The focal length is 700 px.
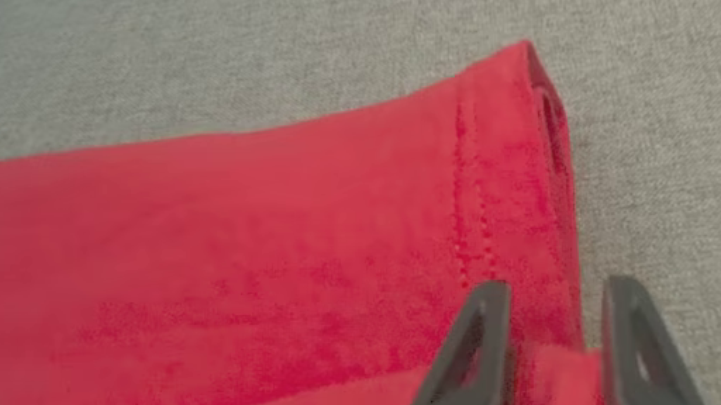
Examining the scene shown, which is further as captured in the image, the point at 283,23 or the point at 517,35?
the point at 283,23

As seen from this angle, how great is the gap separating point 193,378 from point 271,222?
0.098 feet

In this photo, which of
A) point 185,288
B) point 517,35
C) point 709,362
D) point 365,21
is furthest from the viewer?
point 365,21

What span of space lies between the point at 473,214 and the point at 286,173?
4.4cm

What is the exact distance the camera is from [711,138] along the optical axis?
137 mm

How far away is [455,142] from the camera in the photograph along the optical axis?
124mm

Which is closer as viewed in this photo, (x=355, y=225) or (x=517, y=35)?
(x=355, y=225)

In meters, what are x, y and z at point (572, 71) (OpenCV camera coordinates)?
(0.050, -0.032, 0.164)

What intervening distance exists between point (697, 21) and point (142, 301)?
137 mm

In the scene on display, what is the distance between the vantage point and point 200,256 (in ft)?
0.457

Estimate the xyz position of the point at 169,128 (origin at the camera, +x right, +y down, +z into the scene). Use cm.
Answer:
(-4.8, -1.9, 20.2)

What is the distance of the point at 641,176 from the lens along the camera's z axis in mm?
138

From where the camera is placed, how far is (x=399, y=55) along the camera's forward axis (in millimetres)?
190

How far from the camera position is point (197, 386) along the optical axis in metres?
0.122

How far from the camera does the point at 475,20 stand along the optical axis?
0.622ft

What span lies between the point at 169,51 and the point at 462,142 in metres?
0.132

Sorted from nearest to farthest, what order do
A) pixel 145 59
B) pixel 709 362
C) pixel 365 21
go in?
1. pixel 709 362
2. pixel 365 21
3. pixel 145 59

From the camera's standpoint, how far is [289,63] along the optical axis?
8.01 inches

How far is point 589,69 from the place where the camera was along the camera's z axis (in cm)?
16.2

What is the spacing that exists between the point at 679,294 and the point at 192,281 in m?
0.089

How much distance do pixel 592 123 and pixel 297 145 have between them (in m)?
0.064

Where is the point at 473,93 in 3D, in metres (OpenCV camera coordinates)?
(0.021, -0.020, 0.129)

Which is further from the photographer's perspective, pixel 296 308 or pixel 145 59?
pixel 145 59
